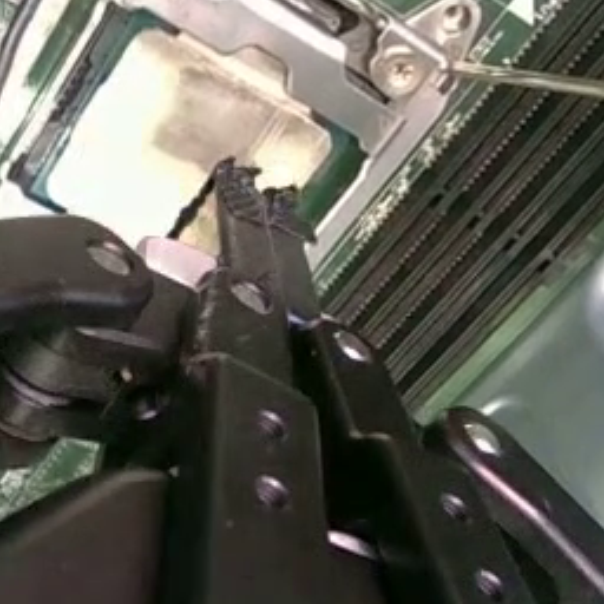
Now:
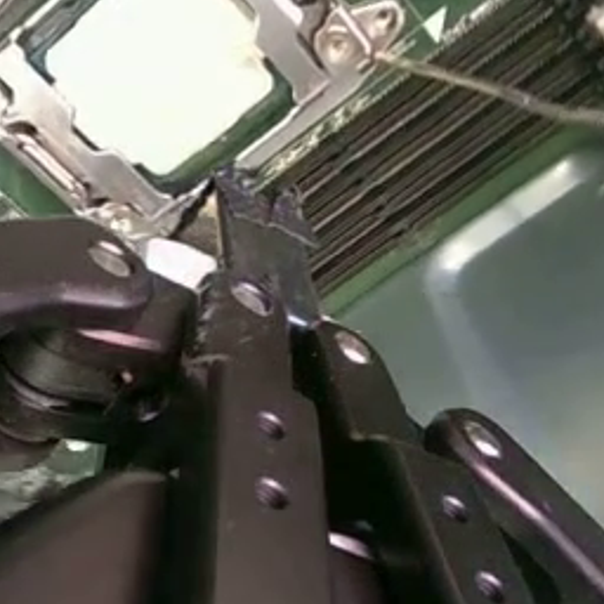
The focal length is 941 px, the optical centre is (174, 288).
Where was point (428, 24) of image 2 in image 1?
[514, 7]
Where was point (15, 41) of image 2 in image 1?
[6, 177]
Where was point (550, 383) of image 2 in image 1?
out of view
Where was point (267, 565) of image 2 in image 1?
on the gripper
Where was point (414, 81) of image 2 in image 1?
[513, 81]
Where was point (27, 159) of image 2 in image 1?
hidden
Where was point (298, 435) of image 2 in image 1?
on the gripper
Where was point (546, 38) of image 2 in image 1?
out of view
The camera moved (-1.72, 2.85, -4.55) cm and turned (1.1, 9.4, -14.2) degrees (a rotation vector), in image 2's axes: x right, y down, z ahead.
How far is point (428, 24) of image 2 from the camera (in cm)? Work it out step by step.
In image 1: (514, 7)
Lens distortion: small
Corrected for the turn = (514, 7) rotated by (-1.1, -9.4, 14.2) degrees = (400, 108)
Parallax in y = 108 - 24 = 84 px
Pixels from centre = 108 - 288 = -180 px
Depth = (focal length * move down - pixels from centre * move ahead) / parallax = (941 * 2.85 - (-180) * (-4.55)) / 84 = (2681.85 - 819) / 84 = 1862.85 / 84 = 22.2 cm
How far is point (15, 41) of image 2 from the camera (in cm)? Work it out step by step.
In image 1: (6, 177)
Lens distortion: small
Corrected for the turn = (6, 177) rotated by (-1.1, -9.4, 14.2) degrees = (-125, 132)
Parallax in x = -125 - 15 = -140 px
Pixels from centre = -125 - 174 = -299 px
Depth = (focal length * move right - pixels from centre * move ahead) / parallax = (941 * (-1.72) - (-299) * (-4.55)) / (-140) = (-1618.52 - 1360.45) / (-140) = -2978.97 / (-140) = 21.3 cm
